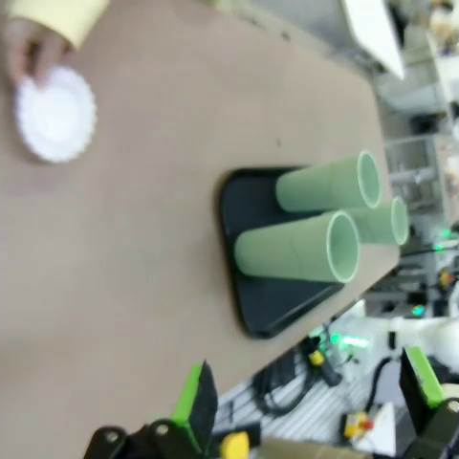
> Is the pale green cup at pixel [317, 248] thinner than 10 cm across? (yes/no)
Yes.
> Toward which side of the image, left or right, must the pale green cup move to be horizontally centred?
Left.
